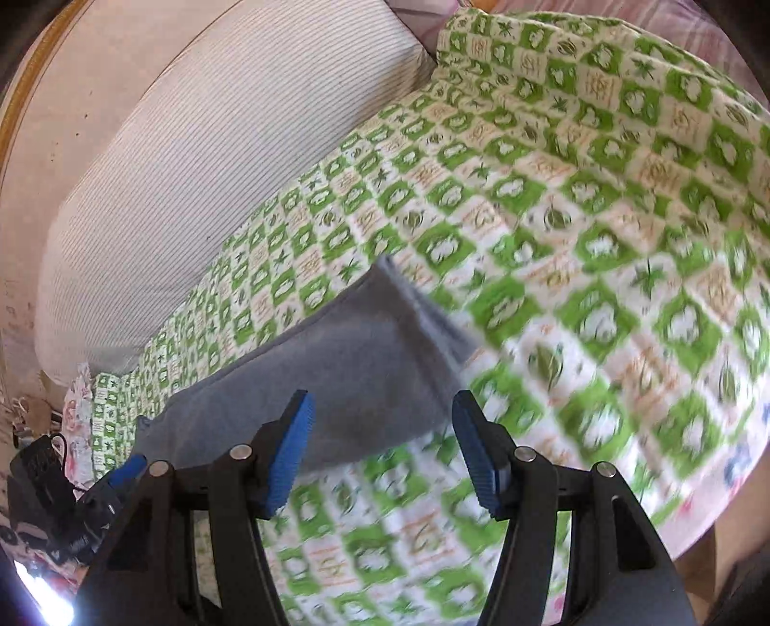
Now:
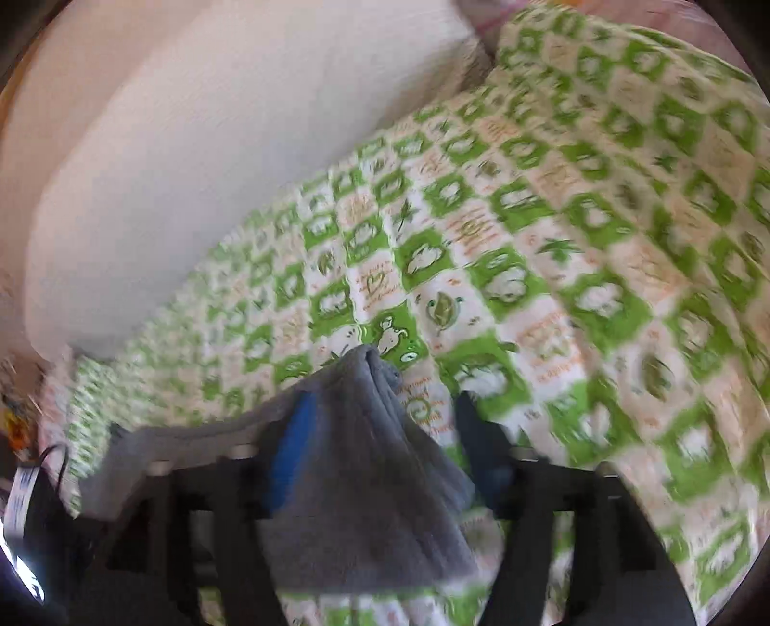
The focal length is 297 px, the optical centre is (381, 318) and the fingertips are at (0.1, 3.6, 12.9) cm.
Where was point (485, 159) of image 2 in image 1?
[431, 133]
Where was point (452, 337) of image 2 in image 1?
[421, 231]
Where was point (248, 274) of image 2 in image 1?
[265, 245]
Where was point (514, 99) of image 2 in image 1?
[450, 88]
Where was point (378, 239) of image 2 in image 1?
[365, 195]
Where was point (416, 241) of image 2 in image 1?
[391, 189]
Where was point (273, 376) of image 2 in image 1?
[299, 297]
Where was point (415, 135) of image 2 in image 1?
[381, 128]
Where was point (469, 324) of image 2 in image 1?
[430, 221]
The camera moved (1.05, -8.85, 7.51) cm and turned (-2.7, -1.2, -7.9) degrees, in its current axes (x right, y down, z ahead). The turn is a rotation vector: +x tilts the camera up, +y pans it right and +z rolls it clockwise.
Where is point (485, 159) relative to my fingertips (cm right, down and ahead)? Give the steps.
In image 1: (431, 133)
Lens distortion: too large to triangulate
Estimated depth ≈ 18.6 cm
Right of the camera ≈ 7.6 cm
Down from the camera ≈ -11.6 cm
From the fingertips = (right, down, depth) − fingertips = (7.6, -11.6, 18.6) − (0.1, 3.6, 12.9) = (7.5, -15.2, 5.7) cm
Would closing now pinch that exact spot? no
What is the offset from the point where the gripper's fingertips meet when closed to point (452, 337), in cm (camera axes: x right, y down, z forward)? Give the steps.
In image 1: (421, 231)
Lens distortion: small
Corrected for the turn = (421, 231) rotated by (2.7, 1.2, 7.9) degrees = (441, 222)
Disparity in y = 222 − 337 = -115 px
Pixels from centre = 222 − 318 = -96 px
Depth = (focal length × move down − pixels from centre × move ahead) ÷ disparity = (297 × (-8.85) − (-96) × 7.51) ÷ (-115) = (-2628.45 − (-720.96)) ÷ (-115) = -1907.49 ÷ (-115) = 16.6 cm
Right of the camera = (x − centre x) × depth ÷ focal length = (452 − 381) × 16.6 ÷ 297 = 4.0 cm
Down from the camera = (y − centre y) × depth ÷ focal length = (337 − 318) × 16.6 ÷ 297 = 1.1 cm
From the fingertips = (right, down, depth) − fingertips = (4.0, 1.1, 16.6) − (0.1, 3.6, 12.9) = (3.9, -2.5, 3.7) cm
Would closing now pinch that exact spot? no
